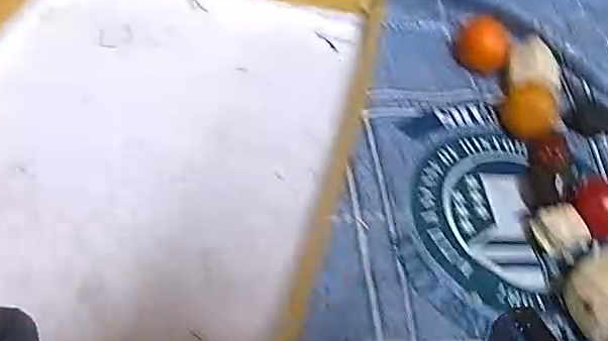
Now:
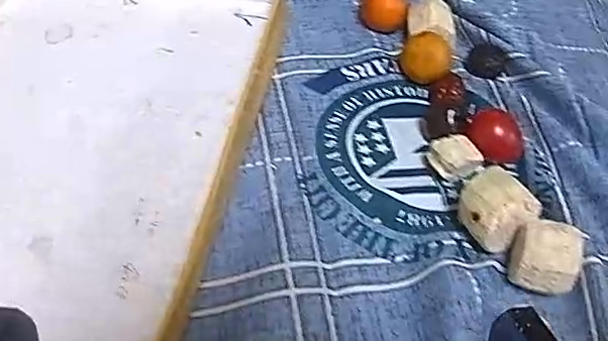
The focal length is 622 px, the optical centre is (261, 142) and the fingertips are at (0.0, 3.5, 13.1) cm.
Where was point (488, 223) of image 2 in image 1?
[601, 315]
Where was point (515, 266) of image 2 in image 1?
out of view
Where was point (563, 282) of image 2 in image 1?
out of view
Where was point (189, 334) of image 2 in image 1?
out of view
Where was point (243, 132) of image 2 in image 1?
[332, 180]
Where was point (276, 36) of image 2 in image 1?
[366, 68]
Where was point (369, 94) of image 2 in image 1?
[466, 145]
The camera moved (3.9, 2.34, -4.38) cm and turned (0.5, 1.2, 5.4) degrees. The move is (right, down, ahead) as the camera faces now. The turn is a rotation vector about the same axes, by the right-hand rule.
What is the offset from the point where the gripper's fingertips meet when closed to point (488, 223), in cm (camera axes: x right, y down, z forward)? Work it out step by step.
Match in image 1: (601, 315)
Lens distortion: too large to triangulate
Depth by eye ~ 27.1 cm
Right of the camera ~ 10.4 cm
Down from the camera ~ 3.7 cm
Offset = (right, down, depth) - fingertips = (10.4, 3.7, 27.1) - (0.0, 3.5, 13.1) = (10.4, 0.2, 14.0) cm
Between the fingers? no
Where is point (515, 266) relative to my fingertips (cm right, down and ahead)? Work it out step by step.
Match in image 1: out of view, so can't triangulate
Depth by eye ~ 26.4 cm
Right of the camera ~ 11.6 cm
Down from the camera ~ 5.7 cm
Offset = (right, down, depth) - fingertips = (11.6, 5.7, 26.4) - (0.0, 3.5, 13.1) = (11.6, 2.2, 13.3) cm
Between the fingers? no
